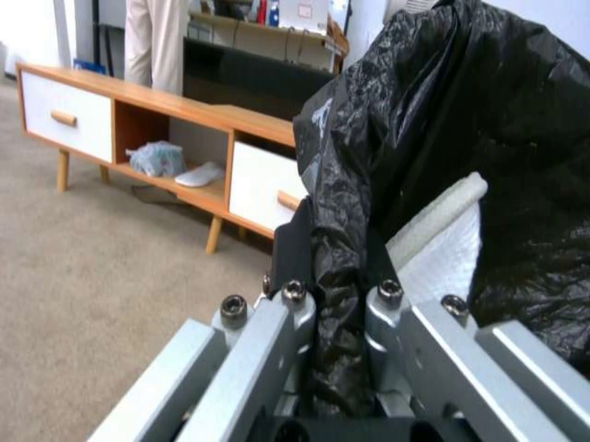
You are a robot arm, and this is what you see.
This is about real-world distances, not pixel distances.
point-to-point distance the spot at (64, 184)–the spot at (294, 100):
101.6 cm.
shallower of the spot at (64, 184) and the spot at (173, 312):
The spot at (173, 312).
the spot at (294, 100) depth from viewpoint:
119.9 cm.
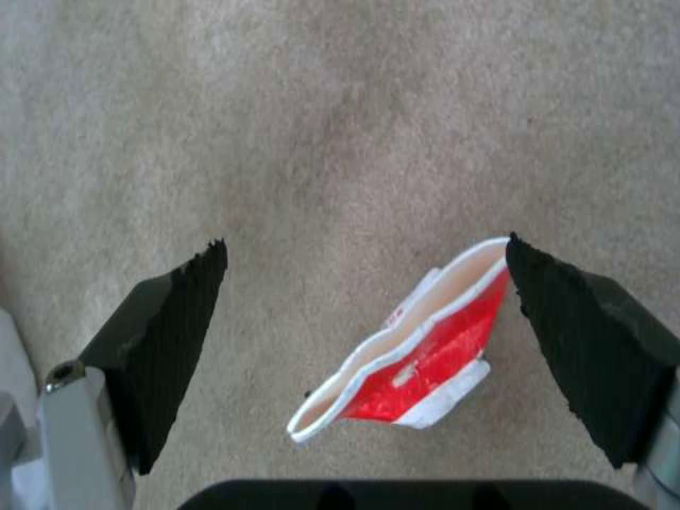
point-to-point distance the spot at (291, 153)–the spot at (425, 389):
21.2 cm.
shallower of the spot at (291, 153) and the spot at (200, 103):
The spot at (291, 153).
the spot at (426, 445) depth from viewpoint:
28.4 cm.
